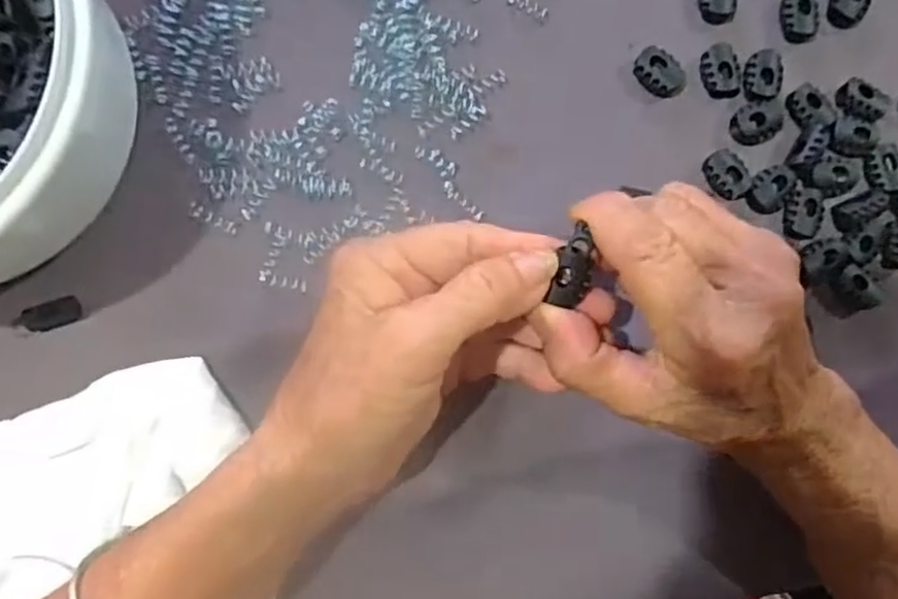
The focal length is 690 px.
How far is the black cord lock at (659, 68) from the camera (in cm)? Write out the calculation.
Endpoints: (639, 53), (680, 93)
Physical size ~ 2.5 cm
Size in the image = sqrt((680 - 639)**2 + (93 - 53)**2) = 57 px
Depth = focal length * physical size / size in the image = 690 * 2.5 / 57 = 30.3 cm
